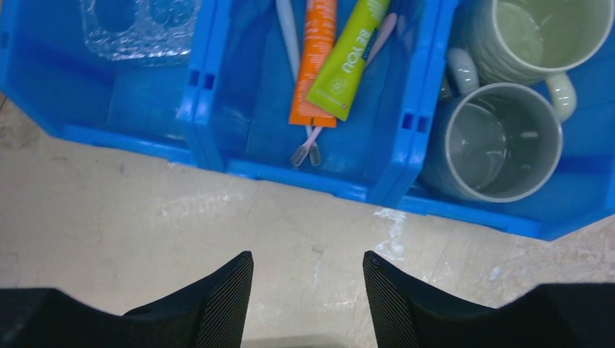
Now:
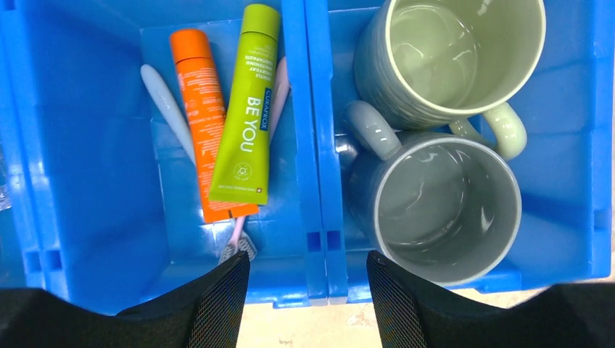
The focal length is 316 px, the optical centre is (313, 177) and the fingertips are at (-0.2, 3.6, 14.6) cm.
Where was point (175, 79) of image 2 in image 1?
[299, 5]
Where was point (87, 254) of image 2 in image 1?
[223, 93]
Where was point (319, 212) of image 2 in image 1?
[417, 101]
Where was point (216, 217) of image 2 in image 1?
[300, 120]
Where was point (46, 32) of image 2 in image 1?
out of view
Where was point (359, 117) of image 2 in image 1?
[455, 57]
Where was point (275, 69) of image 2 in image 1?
[384, 18]
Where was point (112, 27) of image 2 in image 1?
out of view
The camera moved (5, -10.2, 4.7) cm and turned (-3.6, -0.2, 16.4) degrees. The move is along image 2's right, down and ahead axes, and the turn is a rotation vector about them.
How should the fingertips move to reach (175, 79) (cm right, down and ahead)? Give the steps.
Same point in image 1: (299, 5)
Lens distortion: small
Corrected for the turn = (299, 5) rotated by (3.6, 0.2, -16.4) degrees = (247, -10)
Parallax in y = -10 - 79 = -89 px
Pixels from centre = -10 - 177 = -187 px
Depth = (focal length * move down - pixels from centre * move ahead) / parallax = (316 * (-10.2) - (-187) * 4.7) / (-89) = (-3223.2 - (-878.9)) / (-89) = -2344.3 / (-89) = 26.3 cm
Right of the camera ≈ -11.6 cm
Down from the camera ≈ -8.3 cm
From the fingertips = (right, down, depth) - fingertips = (-11.6, -8.3, 26.3) - (-0.2, 3.6, 14.6) = (-11.4, -11.9, 11.7) cm
Between the fingers? no
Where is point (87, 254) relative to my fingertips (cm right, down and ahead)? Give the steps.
Same point in image 1: (223, 93)
Lens distortion: small
Corrected for the turn = (223, 93) rotated by (3.6, 0.2, -16.4) degrees = (200, 101)
Parallax in y = 101 - 254 = -153 px
Pixels from centre = 101 - 177 = -76 px
Depth = (focal length * move down - pixels from centre * move ahead) / parallax = (316 * (-10.2) - (-76) * 4.7) / (-153) = (-3223.2 - (-357.2)) / (-153) = -2866 / (-153) = 18.7 cm
Right of the camera ≈ -13.6 cm
Down from the camera ≈ 4.6 cm
From the fingertips = (right, down, depth) - fingertips = (-13.6, 4.6, 18.7) - (-0.2, 3.6, 14.6) = (-13.4, 1.0, 4.1) cm
Between the fingers? no
